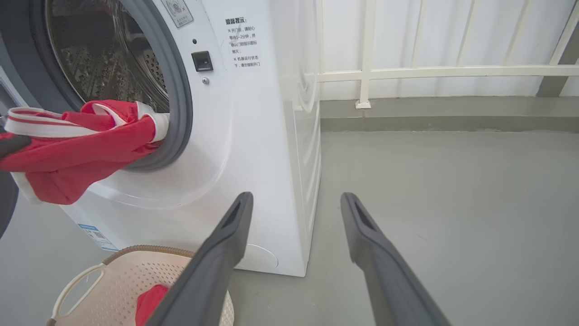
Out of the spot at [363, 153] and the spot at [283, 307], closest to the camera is the spot at [283, 307].
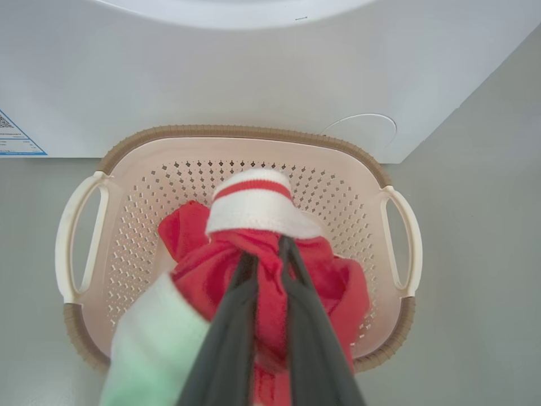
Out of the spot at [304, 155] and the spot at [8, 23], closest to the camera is the spot at [8, 23].
